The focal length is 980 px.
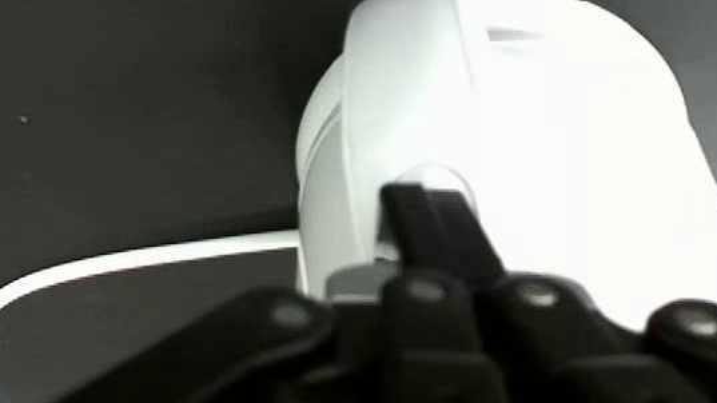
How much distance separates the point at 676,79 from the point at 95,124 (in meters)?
0.208

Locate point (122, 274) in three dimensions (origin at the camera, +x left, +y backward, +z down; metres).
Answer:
(0.099, -0.405, 0.031)

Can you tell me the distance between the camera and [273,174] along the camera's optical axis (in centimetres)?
37.4

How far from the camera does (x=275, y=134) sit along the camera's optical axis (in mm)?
362

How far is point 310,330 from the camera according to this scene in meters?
0.119

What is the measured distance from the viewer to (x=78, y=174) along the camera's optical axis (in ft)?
1.224

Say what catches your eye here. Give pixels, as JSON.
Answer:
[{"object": "kettle", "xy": [594, 178]}]

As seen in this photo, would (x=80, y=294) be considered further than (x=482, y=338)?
Yes

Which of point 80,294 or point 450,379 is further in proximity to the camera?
point 80,294

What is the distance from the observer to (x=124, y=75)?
346mm

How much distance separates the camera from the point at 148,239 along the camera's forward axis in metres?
0.393

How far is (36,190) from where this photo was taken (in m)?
0.378

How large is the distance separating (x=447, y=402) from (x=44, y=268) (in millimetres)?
335

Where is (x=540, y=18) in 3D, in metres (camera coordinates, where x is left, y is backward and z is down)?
(-0.057, -0.315, -0.058)

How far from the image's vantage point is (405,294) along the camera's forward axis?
13.0 cm

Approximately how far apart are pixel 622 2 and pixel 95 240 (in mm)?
220

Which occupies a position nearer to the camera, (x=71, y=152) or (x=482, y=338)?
(x=482, y=338)

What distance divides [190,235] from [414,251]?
0.844ft
